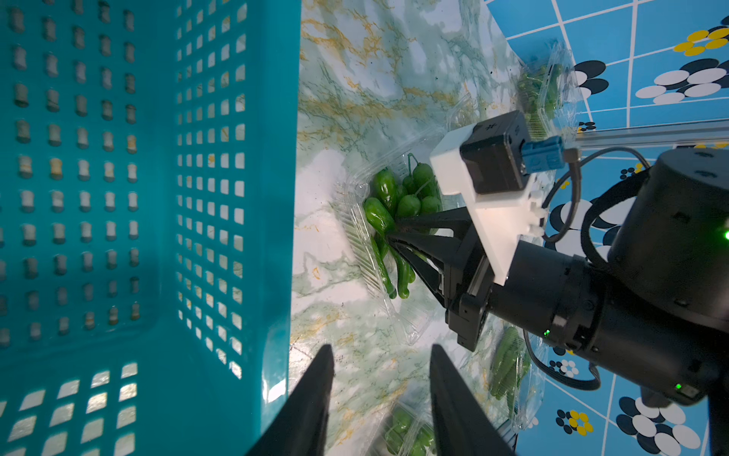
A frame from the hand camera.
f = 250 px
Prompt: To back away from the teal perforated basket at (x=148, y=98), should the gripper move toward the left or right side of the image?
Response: right

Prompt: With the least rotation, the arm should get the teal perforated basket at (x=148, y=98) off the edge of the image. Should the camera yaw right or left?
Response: right

